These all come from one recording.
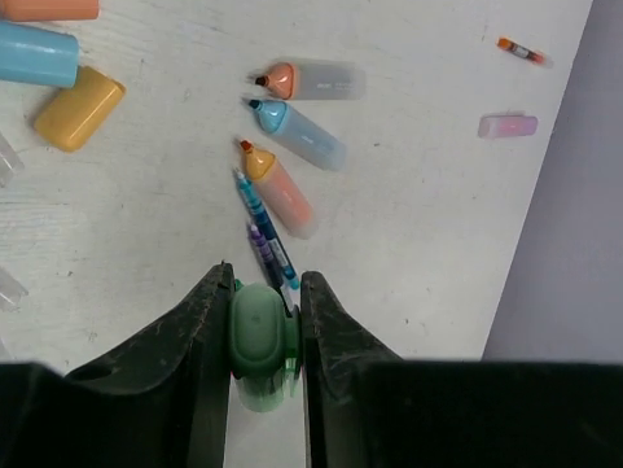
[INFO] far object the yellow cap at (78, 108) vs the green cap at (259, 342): the yellow cap
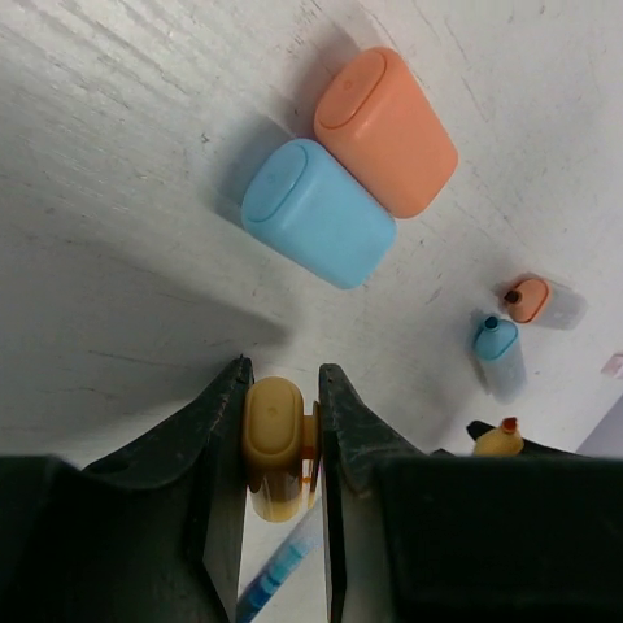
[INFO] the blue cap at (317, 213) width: 2.2cm
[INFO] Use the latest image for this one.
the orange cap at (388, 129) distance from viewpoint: 10.7cm
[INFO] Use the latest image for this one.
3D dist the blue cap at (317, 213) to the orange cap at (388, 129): 2.3cm
